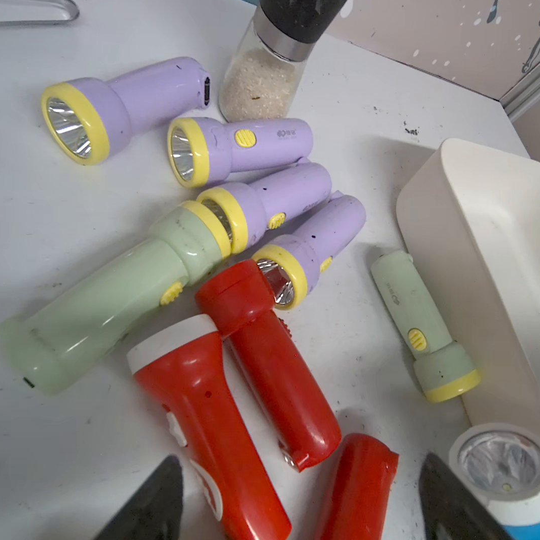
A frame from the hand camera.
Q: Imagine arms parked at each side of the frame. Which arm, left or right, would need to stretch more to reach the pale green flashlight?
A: Left
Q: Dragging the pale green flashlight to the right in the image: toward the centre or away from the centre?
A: Away from the centre
